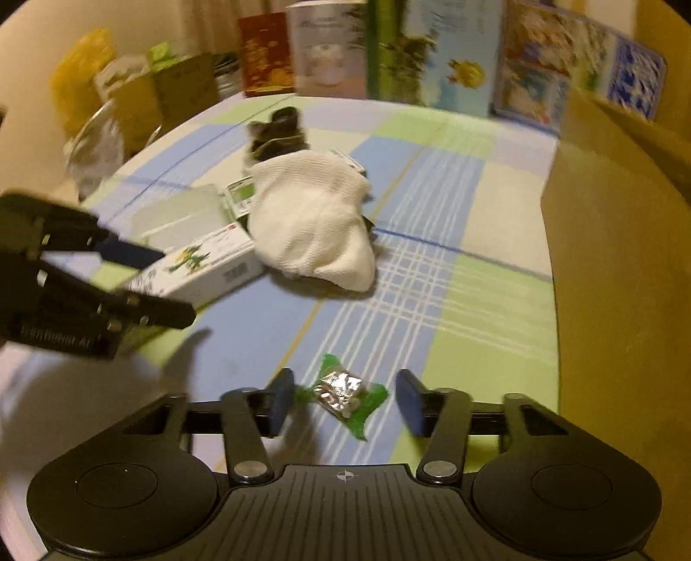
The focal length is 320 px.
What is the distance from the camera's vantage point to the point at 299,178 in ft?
0.642

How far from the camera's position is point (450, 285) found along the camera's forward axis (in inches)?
8.32

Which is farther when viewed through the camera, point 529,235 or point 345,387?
point 529,235

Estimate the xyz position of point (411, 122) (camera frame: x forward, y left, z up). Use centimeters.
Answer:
(39.5, -9.2, 24.5)

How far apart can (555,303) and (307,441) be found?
0.188 metres

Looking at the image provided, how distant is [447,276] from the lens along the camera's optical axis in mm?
217

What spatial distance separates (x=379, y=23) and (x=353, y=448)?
0.524m

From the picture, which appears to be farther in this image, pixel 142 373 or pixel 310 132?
pixel 310 132

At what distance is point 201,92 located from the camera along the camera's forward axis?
1.016 m

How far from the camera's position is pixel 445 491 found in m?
0.051

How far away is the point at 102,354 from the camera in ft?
0.369

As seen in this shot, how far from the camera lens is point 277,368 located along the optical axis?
0.177 metres

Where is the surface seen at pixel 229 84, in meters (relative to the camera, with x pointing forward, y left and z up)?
(1.152, 0.518, 0.959)

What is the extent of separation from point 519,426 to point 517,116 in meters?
0.528

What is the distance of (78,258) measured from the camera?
0.253 metres

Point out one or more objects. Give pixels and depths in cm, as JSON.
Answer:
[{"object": "candy", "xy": [343, 395], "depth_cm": 15.9}, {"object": "carton", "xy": [614, 302], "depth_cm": 11.1}]

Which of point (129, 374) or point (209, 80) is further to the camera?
point (209, 80)

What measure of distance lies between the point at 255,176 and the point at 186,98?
44.77 inches
